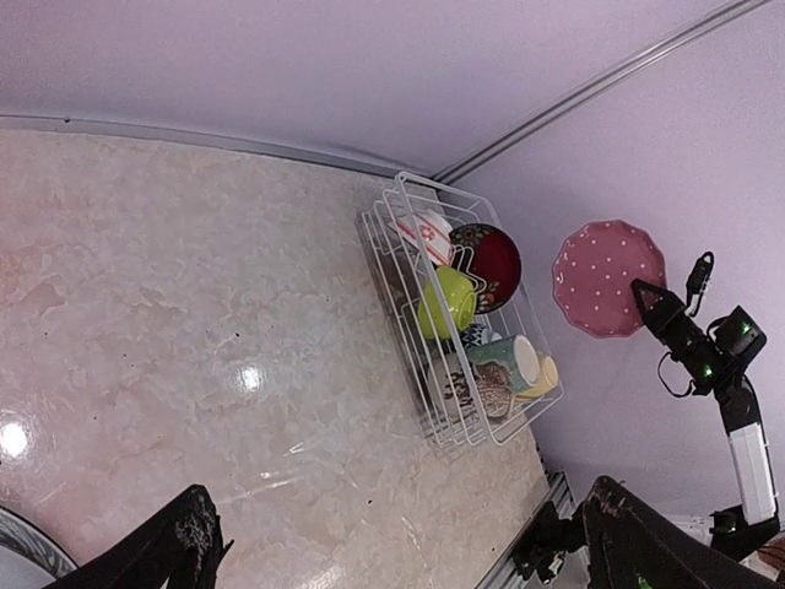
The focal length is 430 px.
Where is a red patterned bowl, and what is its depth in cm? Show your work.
Location: (494, 260)
Edges: (469, 225), (507, 301)
Apparent size = sqrt((507 - 469)**2 + (301 - 225)**2) = 85 px
Actual size ~ 15.0 cm
Depth = focal length * actual size / apparent size = 430 * 15.0 / 85 = 75.9 cm
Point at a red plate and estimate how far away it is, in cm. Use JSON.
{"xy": [601, 258], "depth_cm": 64.1}
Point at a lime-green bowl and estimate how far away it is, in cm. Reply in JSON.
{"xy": [456, 287], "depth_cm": 59.6}
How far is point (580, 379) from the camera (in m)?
0.846
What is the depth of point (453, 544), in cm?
54.8
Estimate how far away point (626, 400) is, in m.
0.787
